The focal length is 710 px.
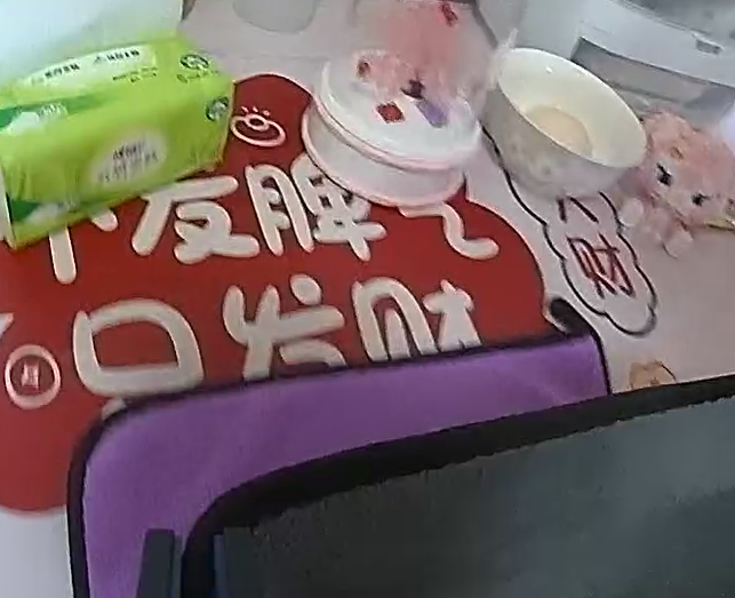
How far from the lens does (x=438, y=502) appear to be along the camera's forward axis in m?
0.146

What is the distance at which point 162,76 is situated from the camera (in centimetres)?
33.3

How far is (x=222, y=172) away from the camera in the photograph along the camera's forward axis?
0.395 metres

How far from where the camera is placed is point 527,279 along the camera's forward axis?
419mm

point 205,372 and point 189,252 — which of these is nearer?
point 205,372

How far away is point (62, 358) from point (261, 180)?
16.1cm

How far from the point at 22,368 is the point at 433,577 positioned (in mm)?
223

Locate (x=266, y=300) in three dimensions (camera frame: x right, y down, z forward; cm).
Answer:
(-5.0, 0.1, 35.0)

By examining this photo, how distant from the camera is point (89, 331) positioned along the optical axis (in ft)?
1.011

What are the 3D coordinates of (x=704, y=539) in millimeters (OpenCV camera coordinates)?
(108, 68, 191)

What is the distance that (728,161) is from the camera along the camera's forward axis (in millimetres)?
448

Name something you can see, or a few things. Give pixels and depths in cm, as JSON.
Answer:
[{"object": "towel", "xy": [302, 424], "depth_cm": 30.7}]

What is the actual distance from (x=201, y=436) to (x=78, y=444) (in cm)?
5.3

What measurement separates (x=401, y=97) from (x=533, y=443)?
0.271 meters

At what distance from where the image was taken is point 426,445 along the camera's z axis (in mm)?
150

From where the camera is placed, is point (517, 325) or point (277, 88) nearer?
point (517, 325)

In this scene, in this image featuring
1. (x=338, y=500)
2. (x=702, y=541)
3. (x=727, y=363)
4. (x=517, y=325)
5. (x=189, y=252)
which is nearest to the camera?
(x=338, y=500)

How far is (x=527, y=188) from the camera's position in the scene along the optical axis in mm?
473
